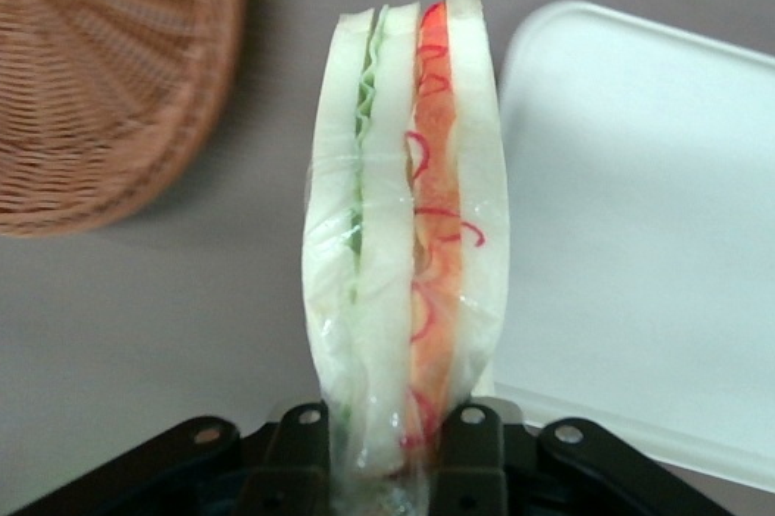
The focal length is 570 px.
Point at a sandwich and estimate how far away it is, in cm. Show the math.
Pixel: (406, 255)
Edges: (302, 261), (508, 261)
Apparent size = 508 - 302 = 206 px
Real size ≈ 4.7 cm
Depth = focal length · real size / apparent size = 570 · 4.7 / 206 = 13.0 cm
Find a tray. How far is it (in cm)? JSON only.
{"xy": [712, 255], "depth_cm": 34.0}
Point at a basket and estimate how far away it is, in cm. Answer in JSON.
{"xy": [96, 21], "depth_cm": 31.6}
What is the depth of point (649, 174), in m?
0.328
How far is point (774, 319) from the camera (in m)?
0.350
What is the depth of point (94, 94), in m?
0.330
